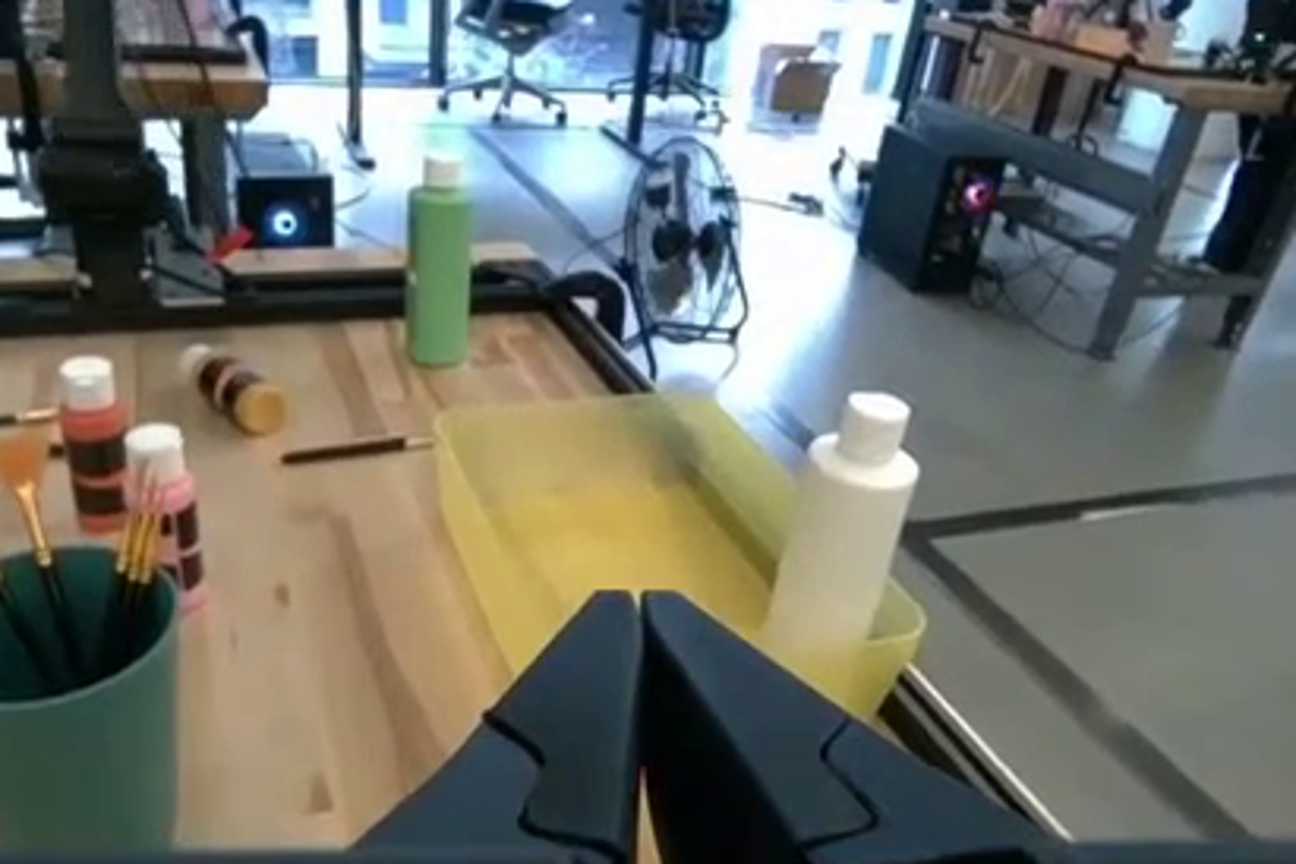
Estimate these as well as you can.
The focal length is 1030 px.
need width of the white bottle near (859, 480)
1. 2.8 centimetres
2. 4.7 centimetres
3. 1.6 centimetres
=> 2.
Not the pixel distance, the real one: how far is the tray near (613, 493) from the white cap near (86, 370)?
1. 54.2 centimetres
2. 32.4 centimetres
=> 2.
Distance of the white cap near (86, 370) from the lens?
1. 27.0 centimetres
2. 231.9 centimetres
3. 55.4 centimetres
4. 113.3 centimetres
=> 3.
